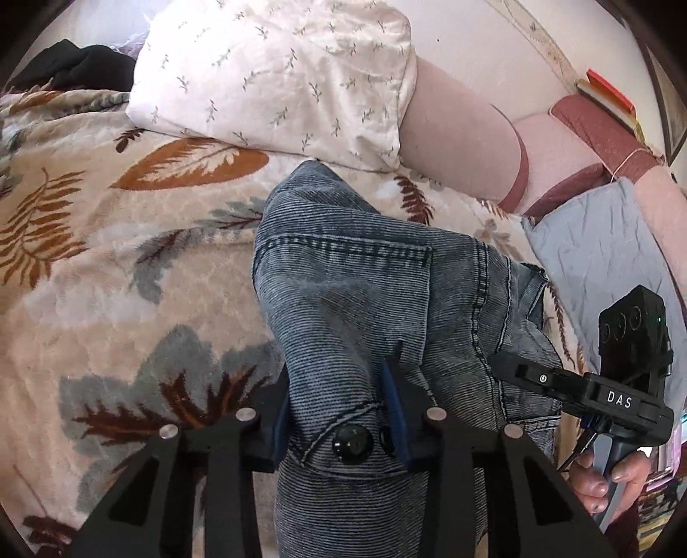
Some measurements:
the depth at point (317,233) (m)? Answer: Depth: 0.126 meters.
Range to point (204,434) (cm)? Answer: I'd estimate 6.6 centimeters.
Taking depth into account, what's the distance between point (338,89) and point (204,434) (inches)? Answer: About 12.6 inches apart.
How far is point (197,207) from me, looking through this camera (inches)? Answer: Roughly 7.4 inches.
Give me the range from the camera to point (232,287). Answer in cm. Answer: It's 16.8 centimeters away.
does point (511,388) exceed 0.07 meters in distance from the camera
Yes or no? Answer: yes
